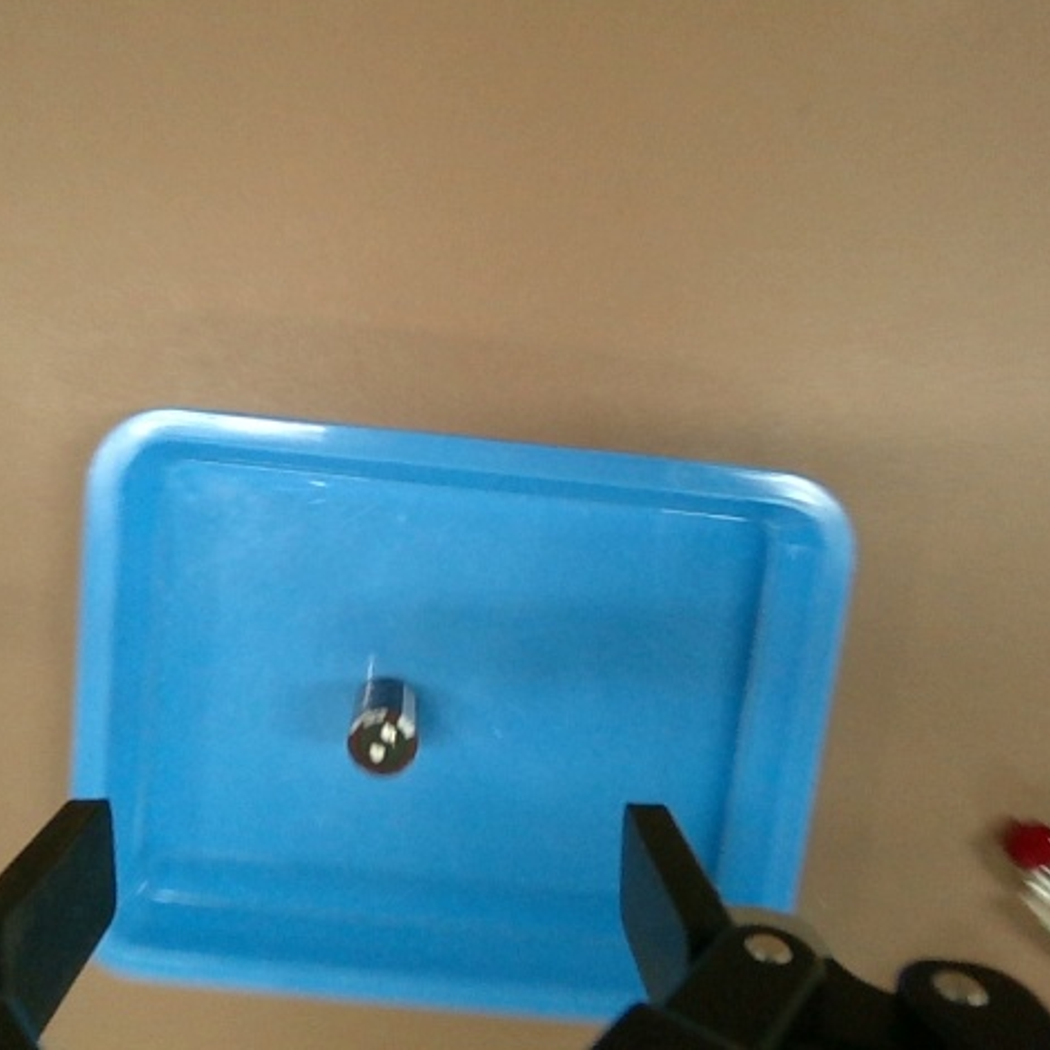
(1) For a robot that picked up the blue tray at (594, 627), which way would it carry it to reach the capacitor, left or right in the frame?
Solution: left
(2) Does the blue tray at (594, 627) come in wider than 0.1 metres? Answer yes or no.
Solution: yes
